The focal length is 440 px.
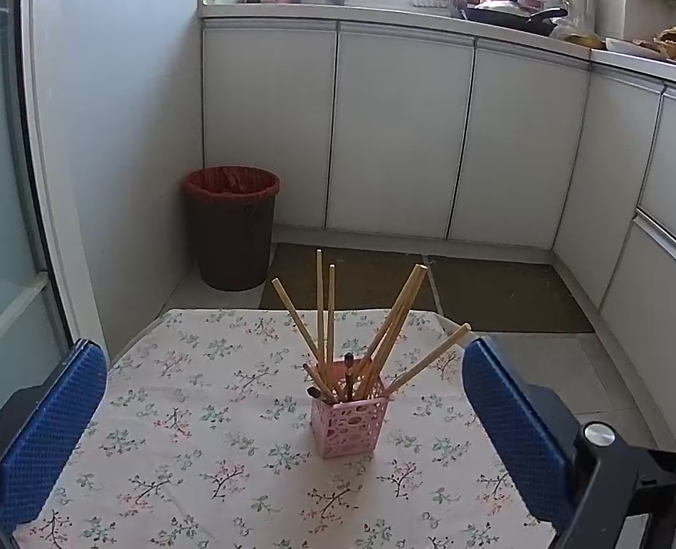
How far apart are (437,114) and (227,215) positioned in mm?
677

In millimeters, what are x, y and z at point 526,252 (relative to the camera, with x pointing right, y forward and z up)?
(675, 1465, 64)

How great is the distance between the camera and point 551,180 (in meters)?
1.310

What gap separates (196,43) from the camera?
3.558 feet

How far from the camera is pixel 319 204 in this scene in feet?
4.567

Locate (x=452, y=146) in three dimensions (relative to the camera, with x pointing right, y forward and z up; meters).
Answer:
(0.355, 1.271, 0.380)

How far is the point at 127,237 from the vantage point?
0.873 meters

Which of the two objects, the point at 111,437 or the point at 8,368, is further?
the point at 111,437

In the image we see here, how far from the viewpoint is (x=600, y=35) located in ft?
4.490

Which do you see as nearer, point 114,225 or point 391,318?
point 391,318

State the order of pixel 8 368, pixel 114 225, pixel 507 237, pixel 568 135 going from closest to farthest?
1. pixel 8 368
2. pixel 114 225
3. pixel 568 135
4. pixel 507 237

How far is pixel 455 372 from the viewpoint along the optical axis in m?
0.650

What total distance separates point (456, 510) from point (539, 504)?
44.4 cm

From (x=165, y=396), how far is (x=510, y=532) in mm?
474

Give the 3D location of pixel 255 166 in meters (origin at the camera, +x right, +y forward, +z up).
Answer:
(-0.255, 1.327, 0.338)

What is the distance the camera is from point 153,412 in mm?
524

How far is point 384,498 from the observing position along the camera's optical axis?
18.08 inches

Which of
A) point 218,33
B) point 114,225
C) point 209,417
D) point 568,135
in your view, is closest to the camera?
point 209,417

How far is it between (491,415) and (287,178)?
130.4 cm

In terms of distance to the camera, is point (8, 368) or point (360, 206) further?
point (360, 206)

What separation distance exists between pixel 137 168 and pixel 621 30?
5.681 ft

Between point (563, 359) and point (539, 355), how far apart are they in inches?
2.90

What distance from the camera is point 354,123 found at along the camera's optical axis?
124.6cm
